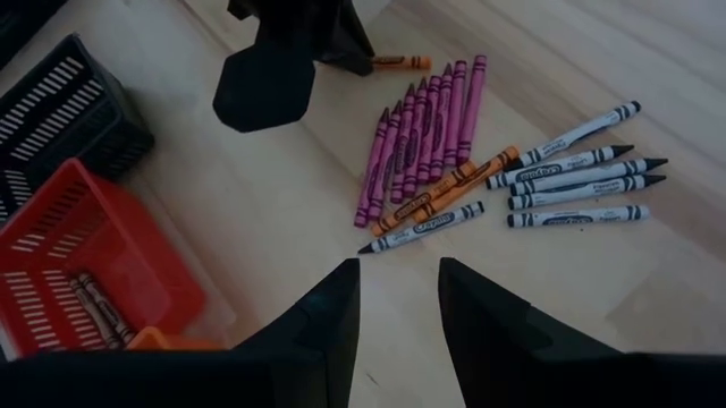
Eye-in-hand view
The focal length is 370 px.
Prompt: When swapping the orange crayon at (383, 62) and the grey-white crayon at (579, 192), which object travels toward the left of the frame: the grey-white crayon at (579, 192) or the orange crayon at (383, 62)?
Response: the grey-white crayon

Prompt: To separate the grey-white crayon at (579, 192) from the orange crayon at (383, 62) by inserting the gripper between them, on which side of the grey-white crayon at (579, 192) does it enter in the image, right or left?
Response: left

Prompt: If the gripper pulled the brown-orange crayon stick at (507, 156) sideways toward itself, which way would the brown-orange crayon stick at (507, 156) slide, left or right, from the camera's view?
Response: left

